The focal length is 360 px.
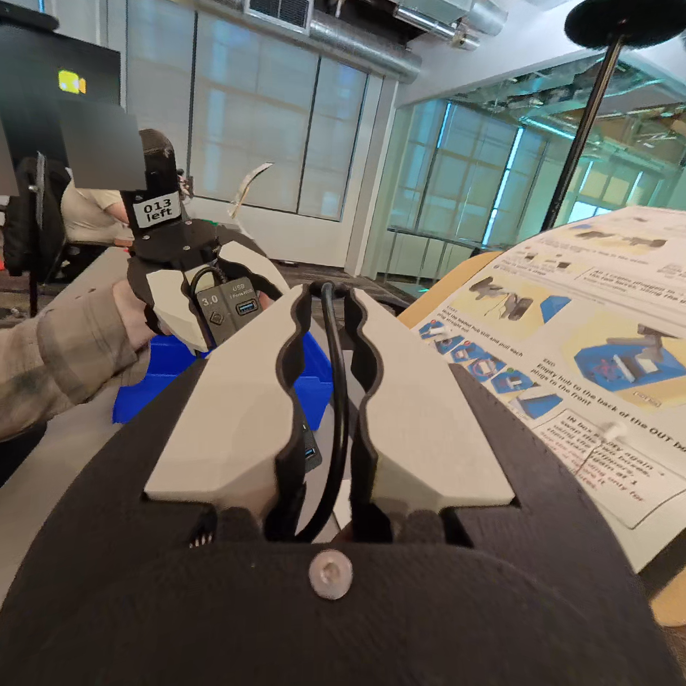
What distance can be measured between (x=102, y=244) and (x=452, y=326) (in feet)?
7.607

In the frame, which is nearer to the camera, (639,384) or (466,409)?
(466,409)

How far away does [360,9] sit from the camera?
410.7cm

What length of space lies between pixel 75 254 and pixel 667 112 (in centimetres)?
601.5

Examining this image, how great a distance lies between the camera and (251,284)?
0.938 feet

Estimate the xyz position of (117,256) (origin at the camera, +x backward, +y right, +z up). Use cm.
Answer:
(-145.8, -94.8, 36.5)

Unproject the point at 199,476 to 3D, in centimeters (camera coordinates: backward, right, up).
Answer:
(-6.6, -2.7, -2.4)

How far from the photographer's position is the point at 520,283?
15.91 inches

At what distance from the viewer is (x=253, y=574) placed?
5.1 cm

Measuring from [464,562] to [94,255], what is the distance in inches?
101.36

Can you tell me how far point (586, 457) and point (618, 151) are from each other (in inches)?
255.95

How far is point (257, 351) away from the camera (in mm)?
97

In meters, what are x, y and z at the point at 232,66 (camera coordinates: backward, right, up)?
(-4.254, -1.376, 3.439)

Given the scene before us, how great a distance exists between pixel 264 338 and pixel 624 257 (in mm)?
422

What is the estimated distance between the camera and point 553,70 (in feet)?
11.967

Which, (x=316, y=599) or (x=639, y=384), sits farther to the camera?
(x=639, y=384)

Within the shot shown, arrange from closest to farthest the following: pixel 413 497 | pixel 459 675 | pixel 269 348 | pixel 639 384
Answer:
pixel 459 675 → pixel 413 497 → pixel 269 348 → pixel 639 384

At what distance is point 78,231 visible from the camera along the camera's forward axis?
193.6 centimetres

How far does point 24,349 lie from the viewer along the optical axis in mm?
342

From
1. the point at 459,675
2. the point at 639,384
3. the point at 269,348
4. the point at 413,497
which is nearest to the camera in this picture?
the point at 459,675

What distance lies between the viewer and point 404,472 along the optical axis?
69mm

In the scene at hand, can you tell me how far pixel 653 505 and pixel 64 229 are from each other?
2.479 meters
